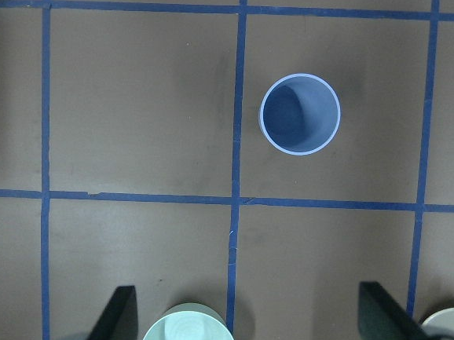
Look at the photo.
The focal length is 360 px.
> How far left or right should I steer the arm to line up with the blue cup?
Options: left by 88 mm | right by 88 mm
right by 88 mm
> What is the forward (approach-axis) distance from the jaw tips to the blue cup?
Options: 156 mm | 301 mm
301 mm
